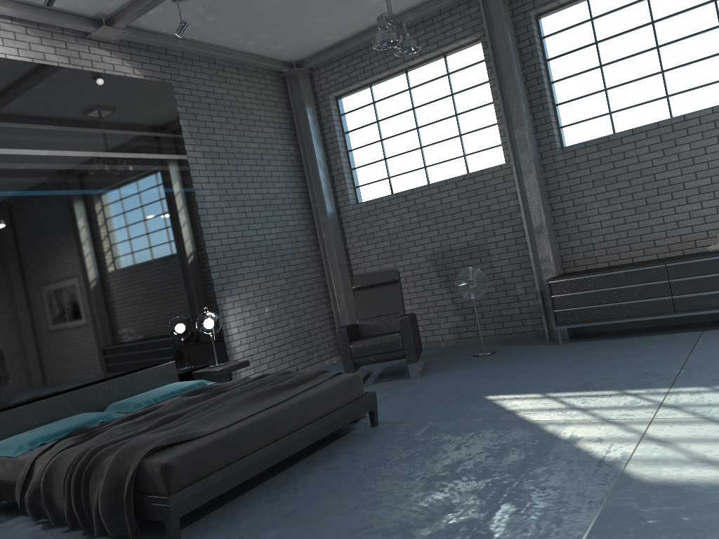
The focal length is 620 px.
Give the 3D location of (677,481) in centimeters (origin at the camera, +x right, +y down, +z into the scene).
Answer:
(140, 94, 275)

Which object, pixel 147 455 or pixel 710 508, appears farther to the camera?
pixel 147 455

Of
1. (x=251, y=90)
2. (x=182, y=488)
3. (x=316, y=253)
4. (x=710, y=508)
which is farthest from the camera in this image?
(x=316, y=253)

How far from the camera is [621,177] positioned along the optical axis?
20.8 ft

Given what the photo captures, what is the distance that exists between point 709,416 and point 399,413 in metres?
2.21

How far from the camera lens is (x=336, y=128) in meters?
8.32

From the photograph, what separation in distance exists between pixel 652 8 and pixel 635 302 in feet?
9.65

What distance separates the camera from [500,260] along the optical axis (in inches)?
284

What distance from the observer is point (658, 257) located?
6.25 metres

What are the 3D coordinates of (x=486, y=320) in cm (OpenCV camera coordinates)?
(151, 60, 739)

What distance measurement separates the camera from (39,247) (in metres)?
5.20

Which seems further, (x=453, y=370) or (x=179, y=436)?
(x=453, y=370)

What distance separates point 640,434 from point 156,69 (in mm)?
5802

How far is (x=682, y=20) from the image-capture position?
19.9ft

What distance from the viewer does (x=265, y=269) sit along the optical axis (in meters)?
7.52

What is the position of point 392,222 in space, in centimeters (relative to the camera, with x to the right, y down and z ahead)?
(43, -61, 797)

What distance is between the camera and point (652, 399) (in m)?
3.97

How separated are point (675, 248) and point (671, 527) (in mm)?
4412

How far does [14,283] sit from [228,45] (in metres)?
3.72

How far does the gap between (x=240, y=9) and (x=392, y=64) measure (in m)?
2.12

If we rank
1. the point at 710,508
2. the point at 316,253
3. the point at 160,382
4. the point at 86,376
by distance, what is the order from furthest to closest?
the point at 316,253 > the point at 160,382 > the point at 86,376 > the point at 710,508

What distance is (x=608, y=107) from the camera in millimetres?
6513

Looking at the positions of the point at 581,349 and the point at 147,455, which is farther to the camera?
the point at 581,349
